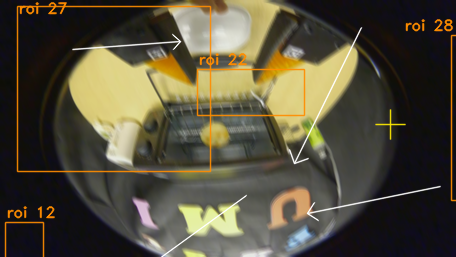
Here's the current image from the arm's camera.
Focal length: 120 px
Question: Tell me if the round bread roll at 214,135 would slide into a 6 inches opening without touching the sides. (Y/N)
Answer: Y.

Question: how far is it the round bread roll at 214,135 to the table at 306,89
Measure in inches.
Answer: 11.9 inches.

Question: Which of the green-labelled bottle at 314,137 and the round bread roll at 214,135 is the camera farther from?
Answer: The green-labelled bottle.

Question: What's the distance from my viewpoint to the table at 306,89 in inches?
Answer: 10.7 inches.

